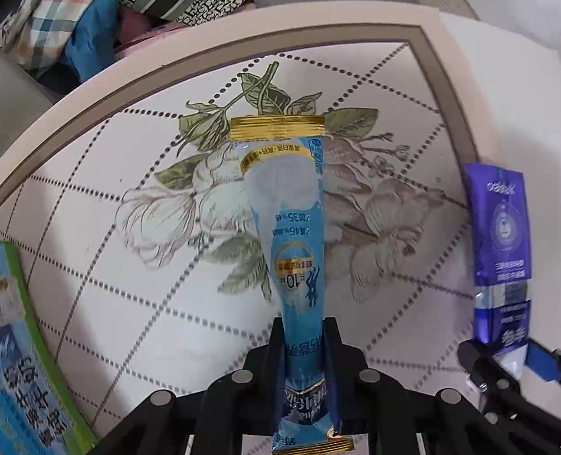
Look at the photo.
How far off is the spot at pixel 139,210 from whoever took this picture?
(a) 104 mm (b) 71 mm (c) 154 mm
(c)
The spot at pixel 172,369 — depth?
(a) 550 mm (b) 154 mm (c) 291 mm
(b)
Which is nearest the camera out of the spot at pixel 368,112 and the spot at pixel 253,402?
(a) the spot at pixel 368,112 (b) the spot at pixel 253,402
(b)
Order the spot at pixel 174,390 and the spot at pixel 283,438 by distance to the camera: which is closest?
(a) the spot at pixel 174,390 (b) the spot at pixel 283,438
(b)
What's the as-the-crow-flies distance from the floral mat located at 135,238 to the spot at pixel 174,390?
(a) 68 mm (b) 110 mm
(b)
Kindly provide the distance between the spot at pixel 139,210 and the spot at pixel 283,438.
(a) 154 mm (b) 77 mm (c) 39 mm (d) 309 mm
(a)
